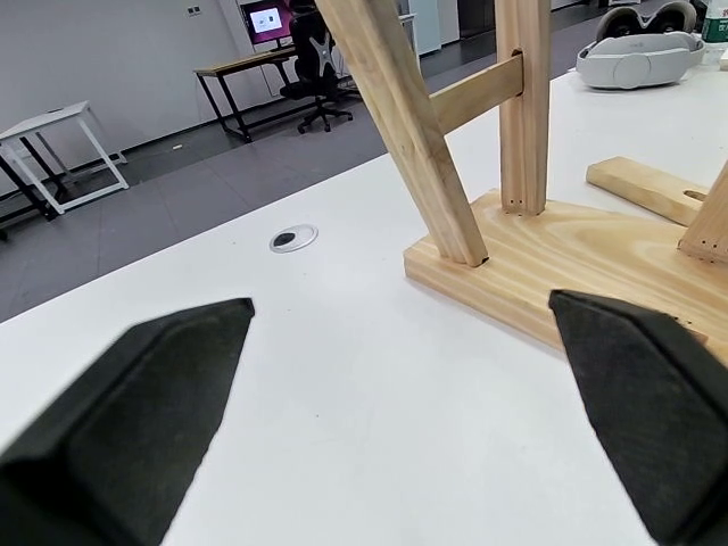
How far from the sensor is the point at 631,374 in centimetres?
6.6

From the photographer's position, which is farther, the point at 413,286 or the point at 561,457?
the point at 413,286

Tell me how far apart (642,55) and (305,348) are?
2.376 feet

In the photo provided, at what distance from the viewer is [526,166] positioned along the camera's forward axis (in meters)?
0.267

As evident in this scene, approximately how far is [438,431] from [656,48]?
786 mm

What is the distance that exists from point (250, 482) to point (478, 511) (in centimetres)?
12.7

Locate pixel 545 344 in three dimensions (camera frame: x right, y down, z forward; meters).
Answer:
(0.109, 0.037, 0.235)

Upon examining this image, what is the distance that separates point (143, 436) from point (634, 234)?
0.318 meters

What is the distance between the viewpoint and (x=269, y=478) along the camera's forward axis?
0.200m

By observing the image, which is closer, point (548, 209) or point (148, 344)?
point (148, 344)

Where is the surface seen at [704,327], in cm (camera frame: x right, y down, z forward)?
(18.3, 2.1, 19.6)

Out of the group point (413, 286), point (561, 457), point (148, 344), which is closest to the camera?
point (148, 344)

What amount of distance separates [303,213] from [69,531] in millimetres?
441

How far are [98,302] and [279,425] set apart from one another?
11.72 inches

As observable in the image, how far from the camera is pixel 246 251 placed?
0.407m

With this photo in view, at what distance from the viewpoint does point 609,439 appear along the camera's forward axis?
74 millimetres

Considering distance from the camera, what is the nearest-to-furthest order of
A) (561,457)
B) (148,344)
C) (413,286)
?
(148,344)
(561,457)
(413,286)

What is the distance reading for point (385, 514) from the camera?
0.573ft

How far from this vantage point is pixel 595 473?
172 millimetres

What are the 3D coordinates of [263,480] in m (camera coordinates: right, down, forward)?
(-0.071, 0.110, 0.199)

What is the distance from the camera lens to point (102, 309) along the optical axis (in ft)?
1.197

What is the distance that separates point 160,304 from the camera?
354 mm

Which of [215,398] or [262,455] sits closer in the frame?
[215,398]
